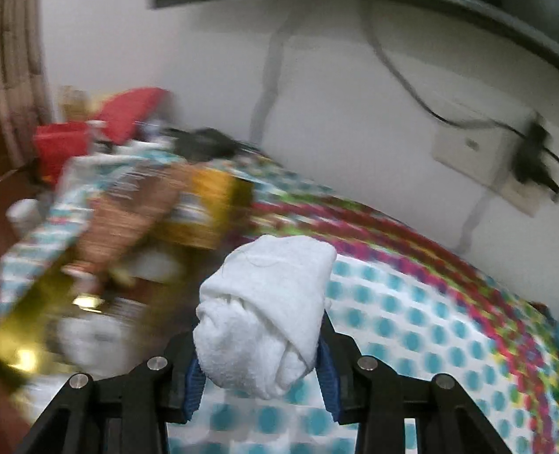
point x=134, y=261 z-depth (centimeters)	22.9
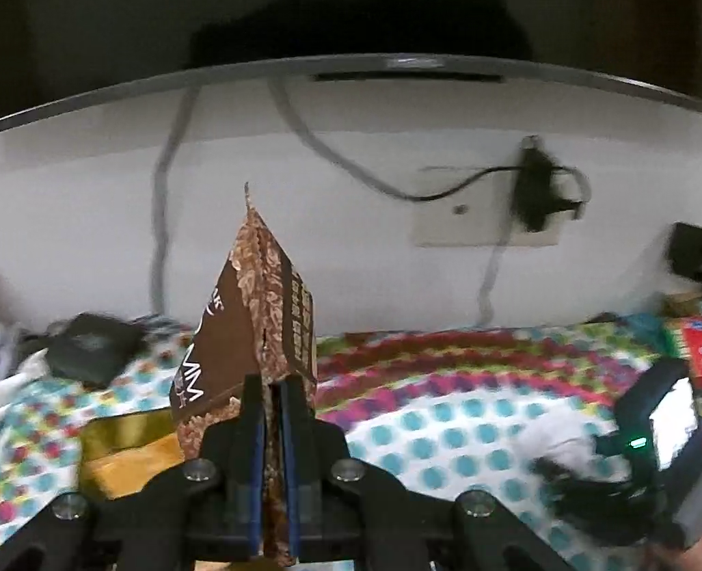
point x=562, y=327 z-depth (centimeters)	51.3
